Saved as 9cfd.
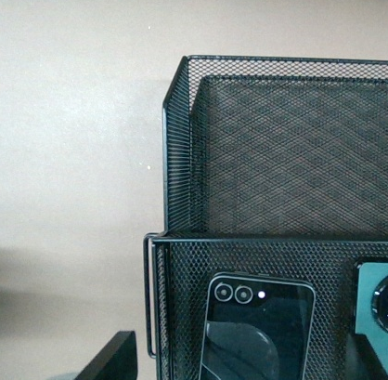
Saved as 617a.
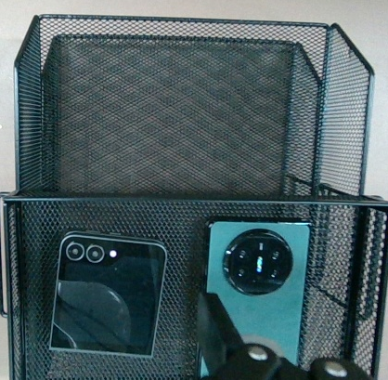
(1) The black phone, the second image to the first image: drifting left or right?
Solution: Right
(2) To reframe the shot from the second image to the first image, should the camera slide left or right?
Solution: Left
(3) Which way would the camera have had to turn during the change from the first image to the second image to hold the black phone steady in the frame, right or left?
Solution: Left
